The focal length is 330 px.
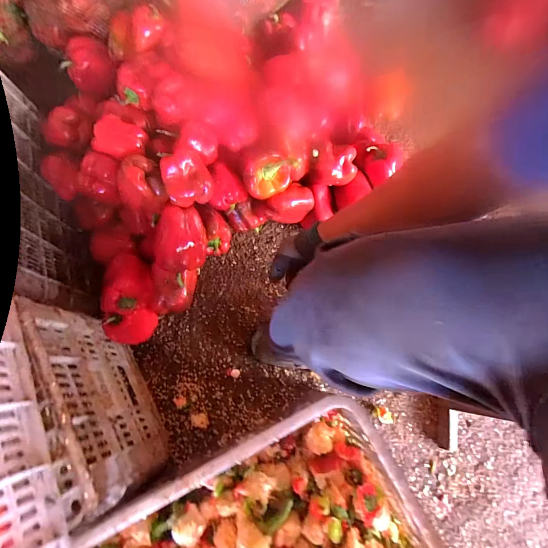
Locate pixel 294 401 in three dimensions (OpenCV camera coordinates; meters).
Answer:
(0.043, 0.264, 0.683)

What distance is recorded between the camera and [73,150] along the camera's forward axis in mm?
703

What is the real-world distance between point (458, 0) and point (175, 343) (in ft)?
5.072

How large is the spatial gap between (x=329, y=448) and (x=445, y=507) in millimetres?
295

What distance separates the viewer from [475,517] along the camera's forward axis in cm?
61.6

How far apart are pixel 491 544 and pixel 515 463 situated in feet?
0.493

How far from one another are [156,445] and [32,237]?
46.1cm

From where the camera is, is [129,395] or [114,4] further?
[114,4]

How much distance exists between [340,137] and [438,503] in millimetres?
845

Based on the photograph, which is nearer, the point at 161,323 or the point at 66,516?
the point at 66,516

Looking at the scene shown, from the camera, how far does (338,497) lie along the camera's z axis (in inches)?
19.44

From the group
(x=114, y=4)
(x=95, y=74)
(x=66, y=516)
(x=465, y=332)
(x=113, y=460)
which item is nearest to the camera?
(x=465, y=332)

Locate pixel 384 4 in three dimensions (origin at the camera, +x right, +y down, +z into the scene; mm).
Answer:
(372, -906, 1107)

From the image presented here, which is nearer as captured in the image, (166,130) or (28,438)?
(28,438)

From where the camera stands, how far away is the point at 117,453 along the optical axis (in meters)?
0.511

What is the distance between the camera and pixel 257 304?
760 mm

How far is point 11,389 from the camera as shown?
0.415 metres

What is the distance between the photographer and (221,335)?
2.419ft

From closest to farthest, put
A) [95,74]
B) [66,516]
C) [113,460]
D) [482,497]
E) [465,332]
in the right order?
1. [465,332]
2. [66,516]
3. [113,460]
4. [482,497]
5. [95,74]

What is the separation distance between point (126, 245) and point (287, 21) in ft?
2.363

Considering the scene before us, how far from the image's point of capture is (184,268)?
655 millimetres

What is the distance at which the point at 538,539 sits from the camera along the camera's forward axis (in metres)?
0.603

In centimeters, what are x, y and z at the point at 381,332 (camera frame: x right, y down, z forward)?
(7.4, 4.0, 22.6)
